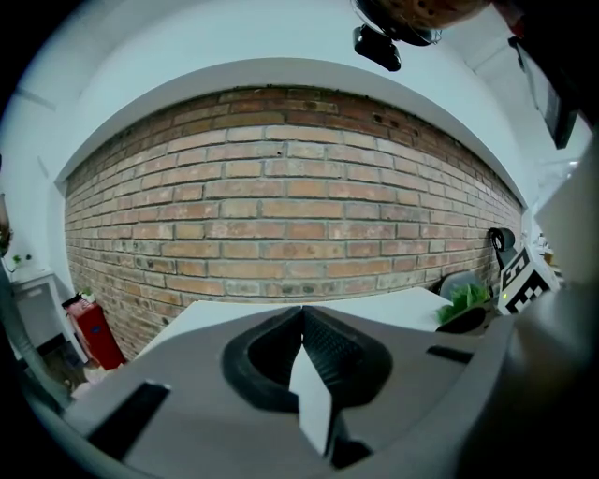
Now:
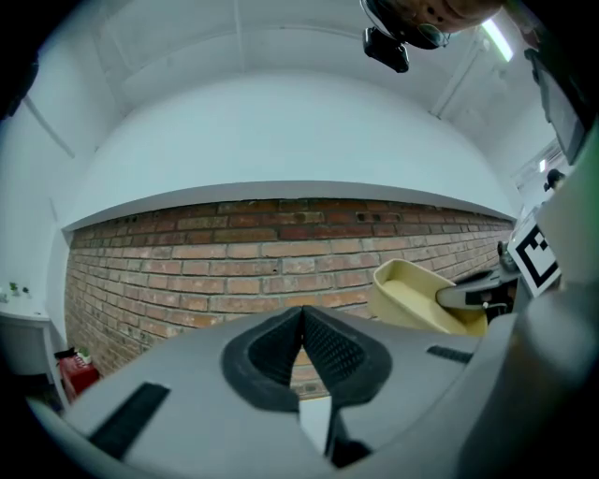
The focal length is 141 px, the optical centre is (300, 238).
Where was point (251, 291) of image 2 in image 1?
[251, 174]
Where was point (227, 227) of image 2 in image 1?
[229, 114]
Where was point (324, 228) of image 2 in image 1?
[337, 119]
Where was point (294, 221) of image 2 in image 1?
[304, 108]
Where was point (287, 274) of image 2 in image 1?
[293, 157]
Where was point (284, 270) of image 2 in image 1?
[289, 153]
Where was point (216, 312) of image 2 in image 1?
[212, 198]
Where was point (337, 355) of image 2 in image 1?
on the gripper
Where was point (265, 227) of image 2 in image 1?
[271, 112]
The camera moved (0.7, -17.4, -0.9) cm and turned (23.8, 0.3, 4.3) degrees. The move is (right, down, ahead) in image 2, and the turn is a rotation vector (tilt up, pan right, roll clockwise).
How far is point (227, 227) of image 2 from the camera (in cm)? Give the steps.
Same point in image 1: (229, 114)
Lens distortion: too large to triangulate
Depth by eye ≈ 47.3 cm
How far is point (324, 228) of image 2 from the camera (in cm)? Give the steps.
Same point in image 1: (337, 119)
Lens distortion: too large to triangulate
Depth by eye ≈ 49.7 cm
